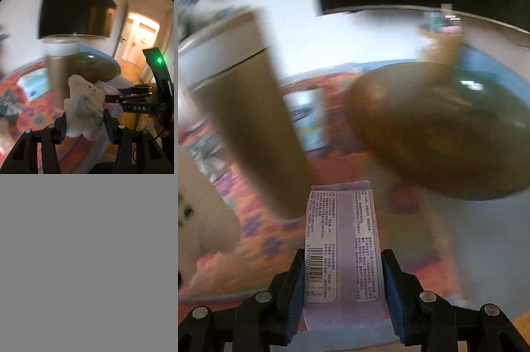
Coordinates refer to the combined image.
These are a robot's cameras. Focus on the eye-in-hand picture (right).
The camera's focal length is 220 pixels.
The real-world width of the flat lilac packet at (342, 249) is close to 4 centimeters.
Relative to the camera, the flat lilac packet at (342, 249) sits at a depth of 11 centimeters.
